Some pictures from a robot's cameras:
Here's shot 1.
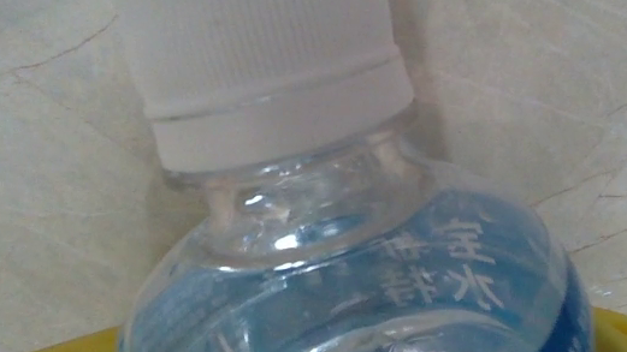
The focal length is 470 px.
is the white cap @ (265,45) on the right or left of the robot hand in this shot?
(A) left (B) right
(A)

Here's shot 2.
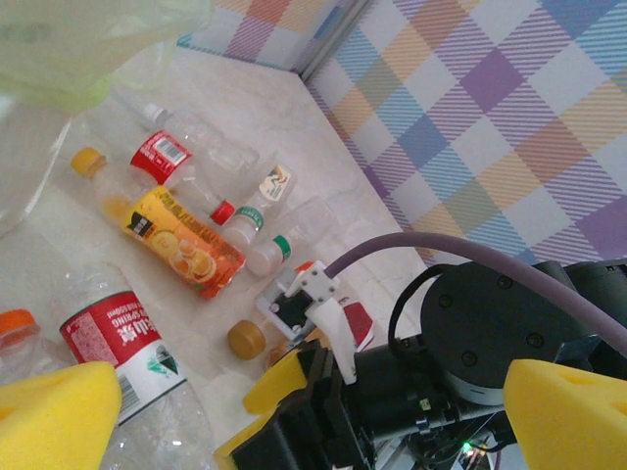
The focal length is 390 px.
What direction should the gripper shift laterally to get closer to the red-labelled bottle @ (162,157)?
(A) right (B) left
(B)

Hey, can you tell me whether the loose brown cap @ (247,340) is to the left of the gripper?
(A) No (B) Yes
(B)

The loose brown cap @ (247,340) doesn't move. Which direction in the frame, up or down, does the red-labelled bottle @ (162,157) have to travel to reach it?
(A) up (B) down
(B)

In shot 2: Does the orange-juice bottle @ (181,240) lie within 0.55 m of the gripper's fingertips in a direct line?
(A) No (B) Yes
(B)

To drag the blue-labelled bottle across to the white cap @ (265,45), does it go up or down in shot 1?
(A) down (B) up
(B)

